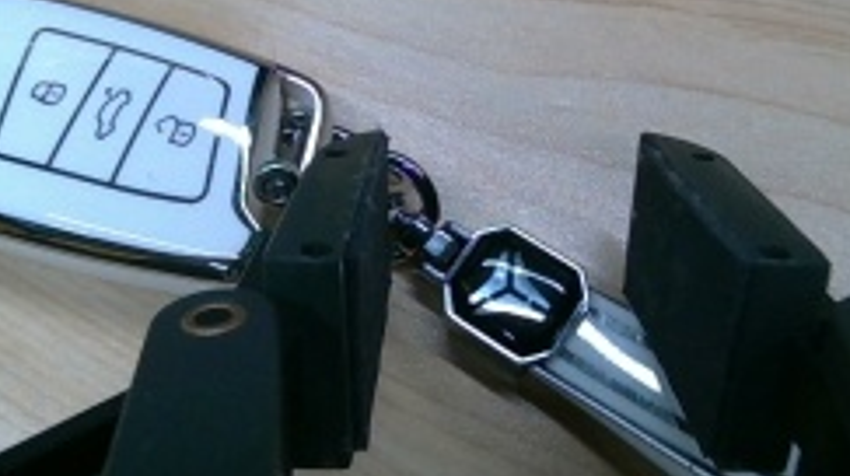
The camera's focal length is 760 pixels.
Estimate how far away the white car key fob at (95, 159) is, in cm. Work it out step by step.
Real span ≈ 3.6 cm
Edge pixels: (72, 249), (132, 22)
Apparent span = √((132 - 72)² + (249 - 22)²) = 235 px
Depth = focal length · real span / apparent span = 760 · 3.6 / 235 = 11.6 cm
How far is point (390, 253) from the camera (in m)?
0.10
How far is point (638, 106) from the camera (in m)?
0.13
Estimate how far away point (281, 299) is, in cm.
7.0
